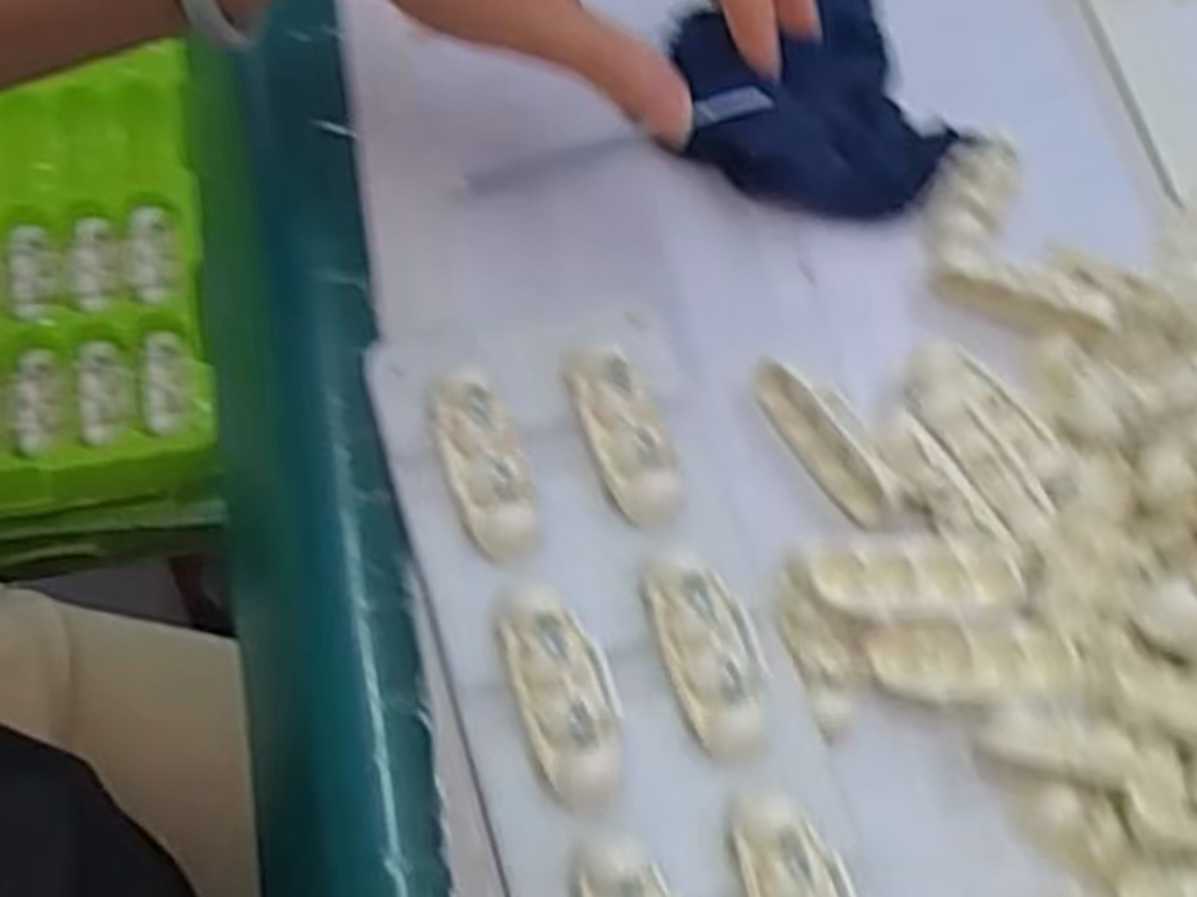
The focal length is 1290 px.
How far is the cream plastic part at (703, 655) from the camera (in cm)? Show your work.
Edge pixels: (676, 553), (746, 754)
Real size ≈ 6.2 cm
Size in the image = √((746 - 676)² + (754 - 553)²) = 213 px
Depth = focal length × real size / size in the image = 1290 × 6.2 / 213 = 37.5 cm
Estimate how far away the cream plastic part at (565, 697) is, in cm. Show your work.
Edge pixels: (532, 589), (596, 803)
Real size ≈ 6.3 cm
Size in the image = √((596 - 532)² + (803 - 589)²) = 223 px
Depth = focal length × real size / size in the image = 1290 × 6.3 / 223 = 36.4 cm
